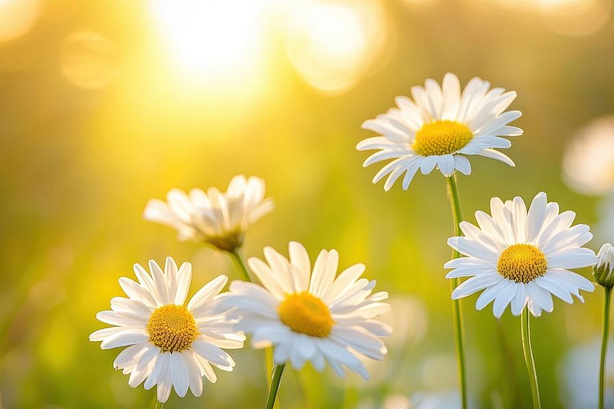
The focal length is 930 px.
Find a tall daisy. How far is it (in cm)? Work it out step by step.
Position in the image: (440, 129)
Edges: (358, 150), (519, 111)
Span in pixels = sqrt((519 - 358)^2 + (150 - 111)^2) = 166 px
True span ≈ 5.1 cm
Depth = focal length * true span / span in pixels = 930 * 5.1 / 166 = 28.6 cm
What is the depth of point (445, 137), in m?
0.281
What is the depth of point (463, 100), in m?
0.295
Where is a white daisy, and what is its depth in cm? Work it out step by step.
Position in the image: (311, 310)
Edges: (232, 282), (388, 335)
Span in pixels = sqrt((388 - 232)^2 + (335 - 282)^2) = 165 px
True span ≈ 4.3 cm
Depth = focal length * true span / span in pixels = 930 * 4.3 / 165 = 24.2 cm
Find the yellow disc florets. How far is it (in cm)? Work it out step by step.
Position in the image: (441, 138)
Edges: (413, 143), (472, 132)
Span in pixels = sqrt((472 - 413)^2 + (143 - 132)^2) = 60 px
True span ≈ 1.8 cm
Depth = focal length * true span / span in pixels = 930 * 1.8 / 60 = 27.9 cm
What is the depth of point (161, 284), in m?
0.261
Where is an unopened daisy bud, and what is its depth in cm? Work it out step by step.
Position in the image: (609, 266)
Edges: (608, 286), (609, 244)
Span in pixels = sqrt((609 - 608)^2 + (286 - 244)^2) = 42 px
True span ≈ 1.2 cm
Depth = focal length * true span / span in pixels = 930 * 1.2 / 42 = 26.6 cm
